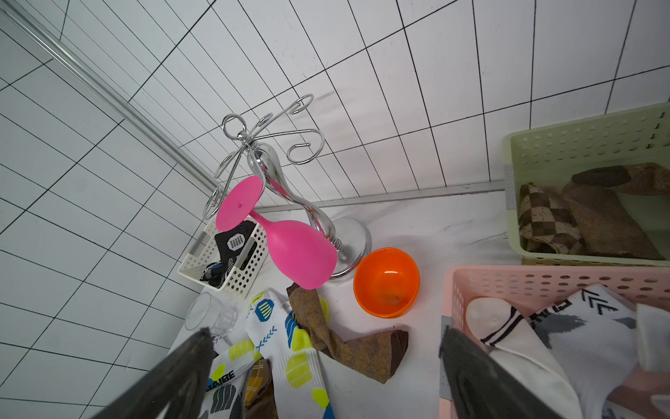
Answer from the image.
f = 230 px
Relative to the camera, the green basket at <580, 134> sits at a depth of 34.6 cm.
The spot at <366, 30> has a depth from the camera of 34.2 cm.
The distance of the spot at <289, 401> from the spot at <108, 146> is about 74.9 cm.
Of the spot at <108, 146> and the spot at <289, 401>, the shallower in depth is the spot at <289, 401>.
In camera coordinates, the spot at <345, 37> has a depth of 35.8 cm.
